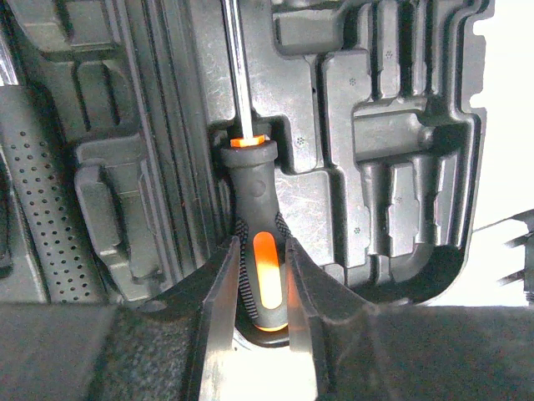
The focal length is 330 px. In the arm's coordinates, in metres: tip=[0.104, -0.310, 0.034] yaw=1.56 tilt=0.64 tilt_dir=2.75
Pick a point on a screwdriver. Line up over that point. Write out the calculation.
Screwdriver: at (262, 230)
Where the gripper would land: (258, 241)
Gap right in the image ≈ -0.001 m
Gap up in the image ≈ 0.010 m
Image right, in the arm's axes = (cos(yaw), sin(yaw)) = (cos(1.56), sin(1.56)) = (0.011, 1.000)
Image up, in the arm's axes = (-sin(yaw), cos(yaw)) = (-1.000, 0.011)
Move = gap right × image right + gap up × image up = -0.001 × (0.011, 1.000) + 0.010 × (-1.000, 0.011) = (-0.010, -0.001) m
Goal = tip + move = (0.104, -0.310) + (-0.010, -0.001) = (0.094, -0.311) m
Length of the move = √((-0.010)² + (-0.001)²) = 0.010 m
Lined up before moving (within 0.02 m)? 0.010 < 0.02, so yes
